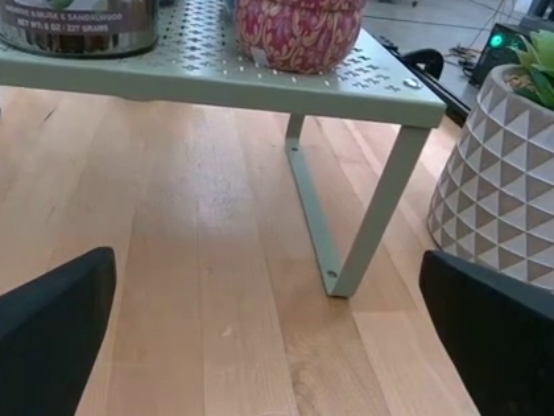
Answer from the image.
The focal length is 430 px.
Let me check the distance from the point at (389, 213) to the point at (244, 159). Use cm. Around 19.4 cm.
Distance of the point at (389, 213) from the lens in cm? Its depth is about 23.3 cm.
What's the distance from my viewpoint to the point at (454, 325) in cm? 9.9 cm.
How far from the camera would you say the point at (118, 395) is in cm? The camera is 19.7 cm from the point at (118, 395).
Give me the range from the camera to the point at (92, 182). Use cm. Maybe 32.6 cm.
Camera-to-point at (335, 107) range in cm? Maybe 19.4 cm.
